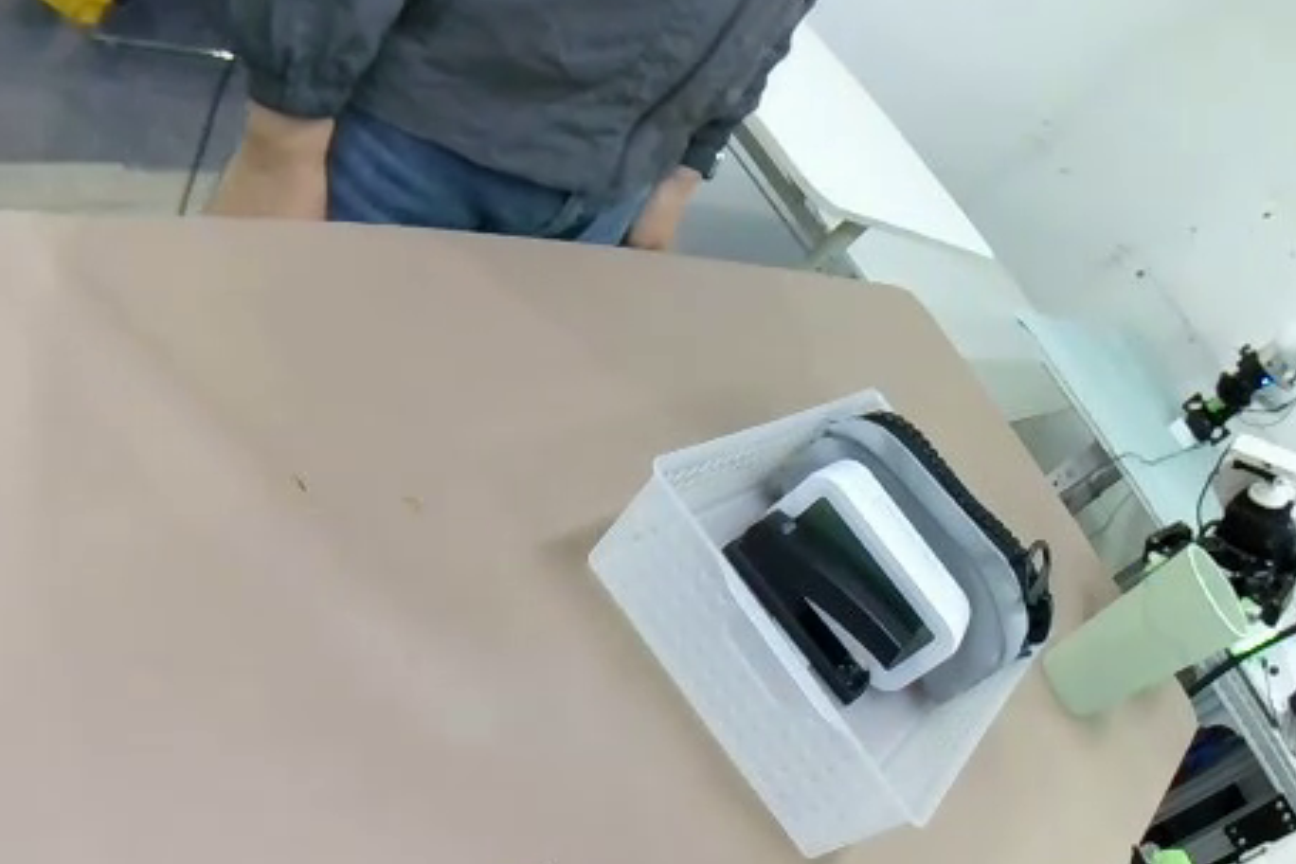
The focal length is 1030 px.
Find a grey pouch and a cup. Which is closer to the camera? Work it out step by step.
Grey pouch: pixel (1001, 575), depth ≈ 62.4 cm
Cup: pixel (1178, 618), depth ≈ 74.4 cm
Comparison: 62.4 < 74.4
Closer to the camera: grey pouch
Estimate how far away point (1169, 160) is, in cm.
323.0
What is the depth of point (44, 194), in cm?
130.0
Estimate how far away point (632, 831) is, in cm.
44.5
